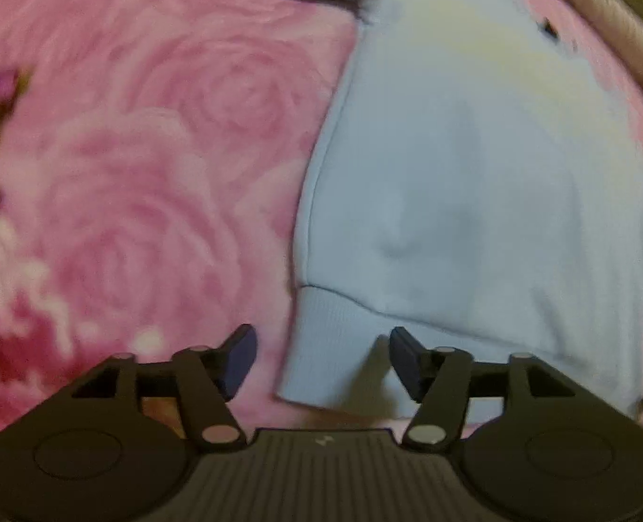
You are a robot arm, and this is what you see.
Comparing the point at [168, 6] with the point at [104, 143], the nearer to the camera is the point at [104, 143].
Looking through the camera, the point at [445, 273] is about 0.18 m away.
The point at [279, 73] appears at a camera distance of 0.19 m.
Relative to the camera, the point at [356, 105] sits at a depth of 0.19 m.
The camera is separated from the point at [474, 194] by 0.20 m.
